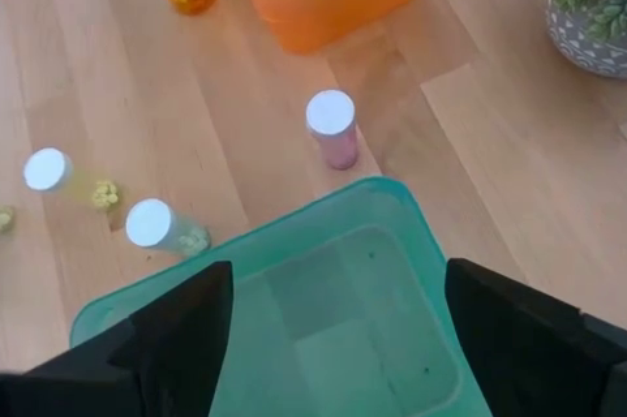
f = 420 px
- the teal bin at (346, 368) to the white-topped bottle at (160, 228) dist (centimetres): 13.3
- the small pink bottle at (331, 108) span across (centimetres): 2.4
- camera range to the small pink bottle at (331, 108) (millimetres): 225
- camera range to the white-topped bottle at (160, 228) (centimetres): 22.3
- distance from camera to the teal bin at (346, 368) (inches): 9.8
